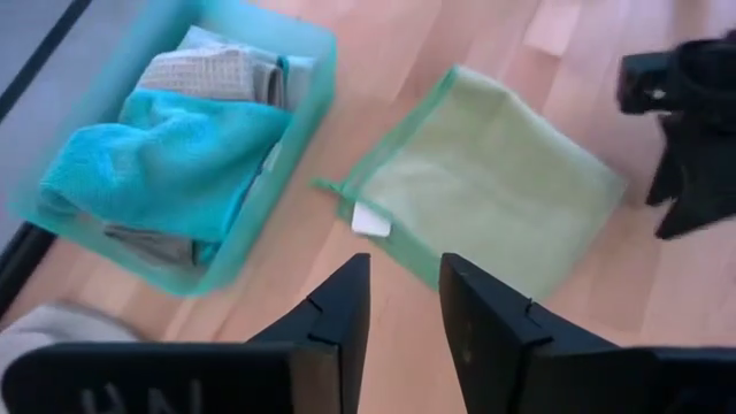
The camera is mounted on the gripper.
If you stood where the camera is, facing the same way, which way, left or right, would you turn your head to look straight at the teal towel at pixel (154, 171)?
Left
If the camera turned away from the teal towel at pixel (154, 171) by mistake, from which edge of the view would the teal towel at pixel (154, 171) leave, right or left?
Left
